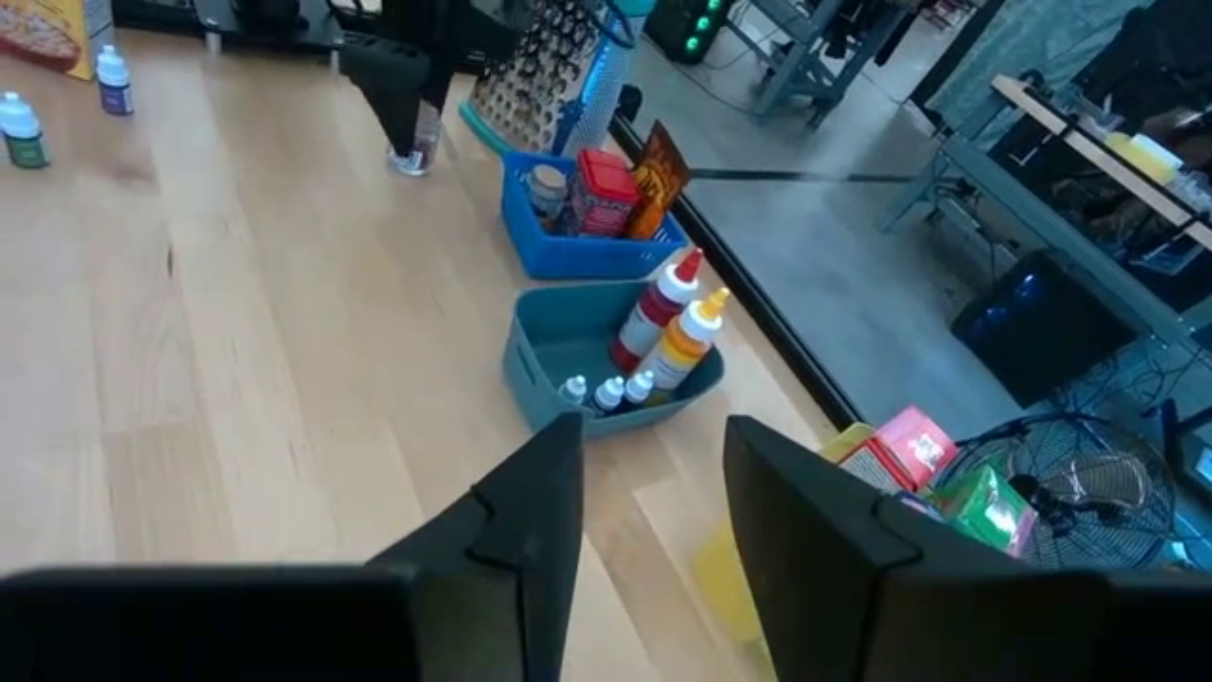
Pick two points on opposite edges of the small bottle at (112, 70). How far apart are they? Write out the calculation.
Real span ≈ 4.7 cm
Edges: (110, 45), (116, 113)
Span in pixels = sqrt((116 - 110)^2 + (113 - 45)^2) = 68 px
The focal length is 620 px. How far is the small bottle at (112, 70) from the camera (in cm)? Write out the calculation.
Distance = focal length * real span / span in pixels = 620 * 4.7 / 68 = 42.9 cm
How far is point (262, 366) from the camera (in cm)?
37.8
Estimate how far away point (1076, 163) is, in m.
2.548
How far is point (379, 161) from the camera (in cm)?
55.3
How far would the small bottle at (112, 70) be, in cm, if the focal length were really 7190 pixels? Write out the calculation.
Distance = focal length * real span / span in pixels = 7190 * 4.7 / 68 = 497.0 cm
